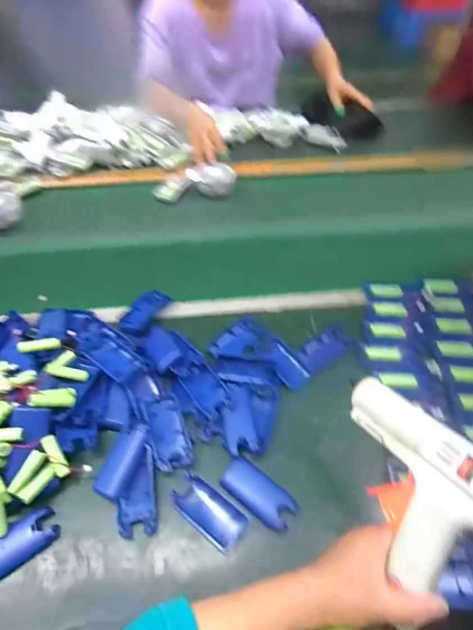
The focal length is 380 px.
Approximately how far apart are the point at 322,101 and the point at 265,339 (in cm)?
89.4

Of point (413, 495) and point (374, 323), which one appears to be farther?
point (374, 323)

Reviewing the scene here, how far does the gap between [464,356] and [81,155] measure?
37.07 inches

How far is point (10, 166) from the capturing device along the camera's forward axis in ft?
3.098

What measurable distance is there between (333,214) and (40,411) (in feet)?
2.402

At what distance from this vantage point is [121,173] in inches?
38.53

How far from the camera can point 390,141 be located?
4.282ft

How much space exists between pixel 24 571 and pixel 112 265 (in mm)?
749

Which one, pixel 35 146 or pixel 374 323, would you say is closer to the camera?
pixel 374 323

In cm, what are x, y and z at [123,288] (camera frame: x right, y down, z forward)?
(-31.9, -7.6, 106.2)

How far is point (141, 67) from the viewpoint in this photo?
1055 mm

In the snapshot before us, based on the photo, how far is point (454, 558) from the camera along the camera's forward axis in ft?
1.314

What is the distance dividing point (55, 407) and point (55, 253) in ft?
1.864

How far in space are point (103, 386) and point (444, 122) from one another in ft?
4.249

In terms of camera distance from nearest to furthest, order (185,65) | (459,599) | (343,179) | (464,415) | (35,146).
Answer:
(459,599) → (464,415) → (343,179) → (35,146) → (185,65)

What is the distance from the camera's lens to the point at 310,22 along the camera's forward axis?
109.4cm

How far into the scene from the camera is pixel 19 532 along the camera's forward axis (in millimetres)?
425

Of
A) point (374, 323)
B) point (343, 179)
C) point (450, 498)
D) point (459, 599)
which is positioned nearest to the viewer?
point (450, 498)

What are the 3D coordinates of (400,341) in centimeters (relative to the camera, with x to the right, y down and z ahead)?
(25.4, 4.1, 58.1)

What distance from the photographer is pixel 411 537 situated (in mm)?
331

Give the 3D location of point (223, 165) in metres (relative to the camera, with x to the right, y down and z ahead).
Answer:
(-0.032, -0.363, 0.910)

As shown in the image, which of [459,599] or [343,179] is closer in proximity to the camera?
[459,599]

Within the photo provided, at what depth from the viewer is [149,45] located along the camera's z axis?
103.4 cm
